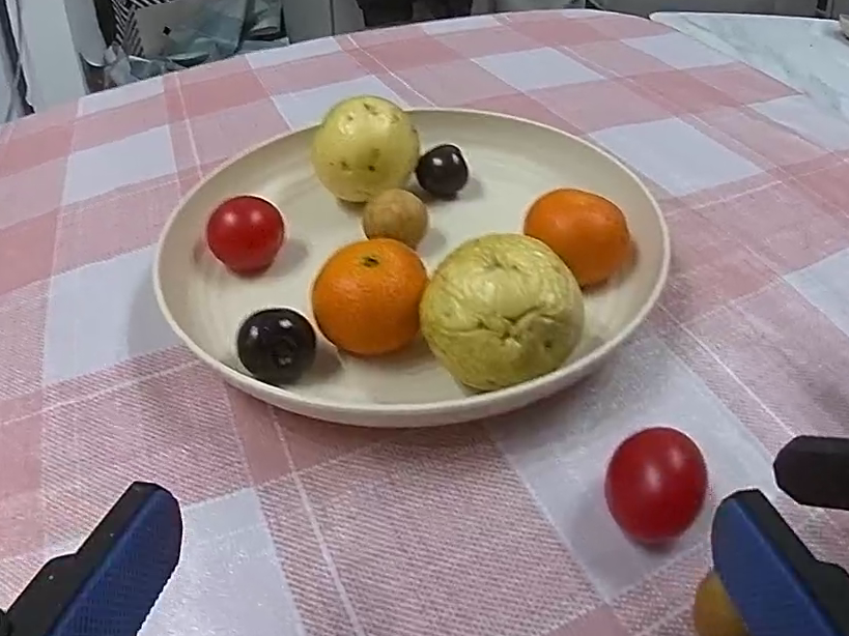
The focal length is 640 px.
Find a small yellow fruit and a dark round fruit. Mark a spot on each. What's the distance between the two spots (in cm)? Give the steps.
Small yellow fruit: pixel (396, 213), depth ≈ 24.5 cm
Dark round fruit: pixel (275, 340), depth ≈ 19.3 cm
Gap across the image ≈ 5.7 cm
Depth gap = 24.5 − 19.3 = 5.2 cm
Total distance = √(gap across the image² + depth gap²) = √(5.7² + 5.2²) = 7.7 cm
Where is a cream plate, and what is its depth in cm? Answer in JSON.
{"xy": [516, 157], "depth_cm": 30.4}
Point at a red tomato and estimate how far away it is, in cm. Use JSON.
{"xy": [655, 475], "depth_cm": 15.1}
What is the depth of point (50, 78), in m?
1.098
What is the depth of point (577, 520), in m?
0.170
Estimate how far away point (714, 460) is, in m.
0.182
